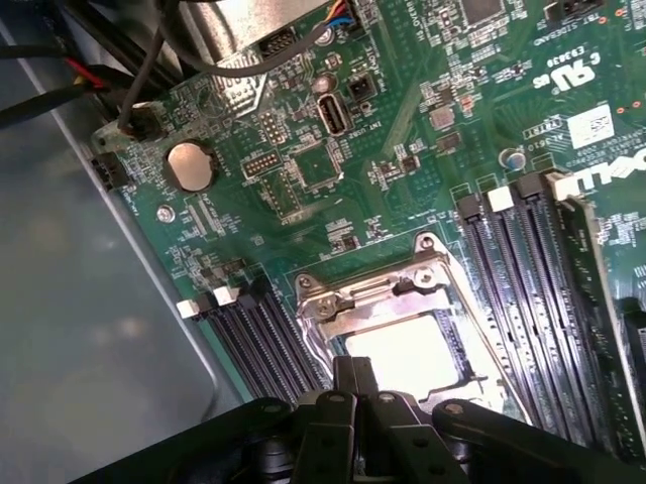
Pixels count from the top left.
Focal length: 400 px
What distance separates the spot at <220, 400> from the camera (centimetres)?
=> Roughly 20.1 centimetres from the viewpoint.
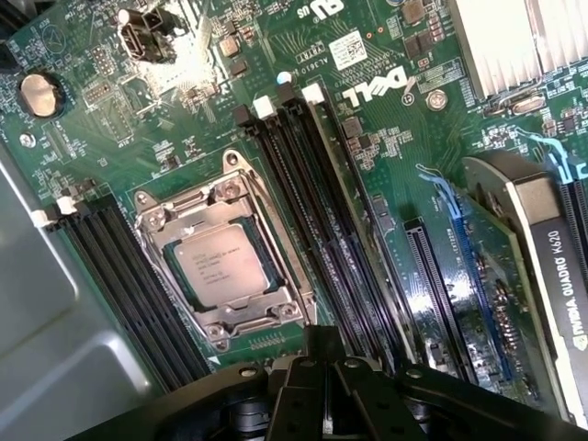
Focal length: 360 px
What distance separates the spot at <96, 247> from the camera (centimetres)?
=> Roughly 20.2 centimetres from the viewpoint.
